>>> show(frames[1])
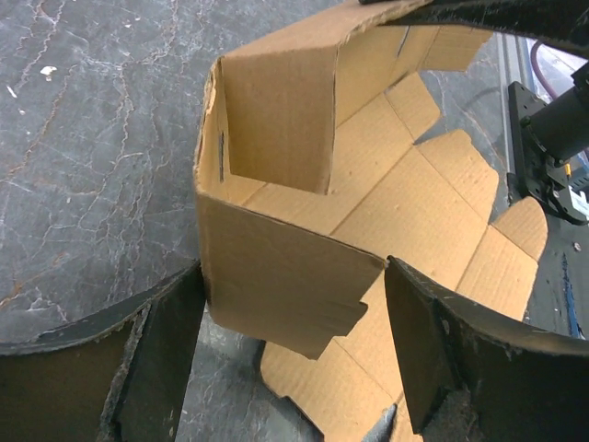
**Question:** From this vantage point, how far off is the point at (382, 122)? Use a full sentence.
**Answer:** The point at (382, 122) has a depth from the camera of 29.3 centimetres.

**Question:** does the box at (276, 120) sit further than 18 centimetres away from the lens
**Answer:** no

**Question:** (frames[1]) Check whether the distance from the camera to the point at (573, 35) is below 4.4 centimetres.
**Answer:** no

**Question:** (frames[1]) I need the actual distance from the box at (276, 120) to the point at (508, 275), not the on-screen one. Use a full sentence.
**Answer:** The vector from the box at (276, 120) to the point at (508, 275) has a length of 25.7 centimetres.

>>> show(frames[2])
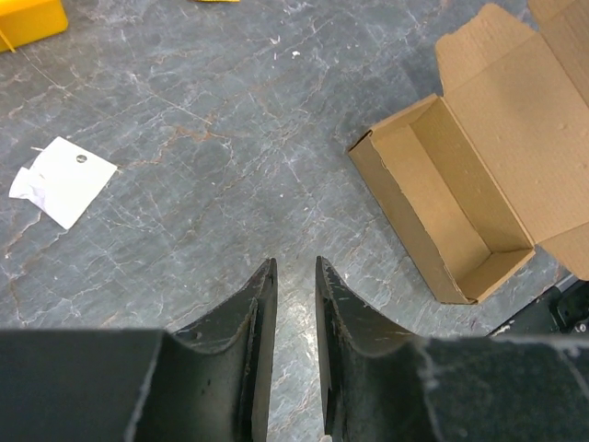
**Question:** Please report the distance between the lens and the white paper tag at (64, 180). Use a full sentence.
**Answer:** Along the camera's viewing axis, the white paper tag at (64, 180) is 28.1 centimetres out.

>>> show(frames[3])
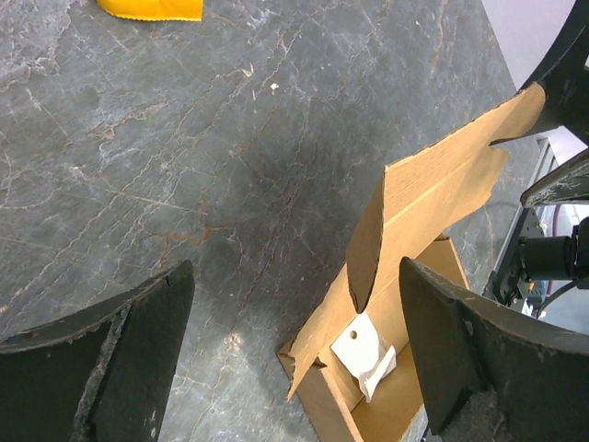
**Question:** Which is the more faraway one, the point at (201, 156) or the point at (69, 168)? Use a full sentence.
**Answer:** Given the point at (201, 156) and the point at (69, 168), the farther one from the lens is the point at (201, 156).

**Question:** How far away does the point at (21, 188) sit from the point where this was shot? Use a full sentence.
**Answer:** From where the picture was taken, the point at (21, 188) is about 18.1 centimetres away.

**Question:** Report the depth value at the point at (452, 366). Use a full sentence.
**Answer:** The point at (452, 366) sits 9.6 centimetres from the camera.

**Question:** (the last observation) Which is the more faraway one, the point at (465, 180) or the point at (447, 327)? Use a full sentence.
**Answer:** Between the point at (465, 180) and the point at (447, 327), the greater distance from the camera belongs to the point at (465, 180).

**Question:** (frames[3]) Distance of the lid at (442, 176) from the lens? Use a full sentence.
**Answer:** The photo places the lid at (442, 176) at a depth of 20.3 centimetres.

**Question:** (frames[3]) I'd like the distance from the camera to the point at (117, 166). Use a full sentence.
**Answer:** Along the camera's viewing axis, the point at (117, 166) is 21.1 centimetres out.

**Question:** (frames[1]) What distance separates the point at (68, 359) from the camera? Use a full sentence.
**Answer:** The estimated depth of the point at (68, 359) from the camera is 6.1 centimetres.

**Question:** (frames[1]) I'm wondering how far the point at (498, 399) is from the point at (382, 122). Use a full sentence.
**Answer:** The vector from the point at (382, 122) to the point at (498, 399) has a length of 25.8 centimetres.

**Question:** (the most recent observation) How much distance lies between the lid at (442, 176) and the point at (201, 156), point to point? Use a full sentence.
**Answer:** In the real scene, the lid at (442, 176) and the point at (201, 156) are separated by 15.4 centimetres, point to point.

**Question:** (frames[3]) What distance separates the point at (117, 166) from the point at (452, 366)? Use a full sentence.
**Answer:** The Euclidean distance from the point at (117, 166) to the point at (452, 366) measures 20.1 centimetres.

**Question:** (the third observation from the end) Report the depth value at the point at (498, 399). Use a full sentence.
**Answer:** Along the camera's viewing axis, the point at (498, 399) is 6.4 centimetres out.

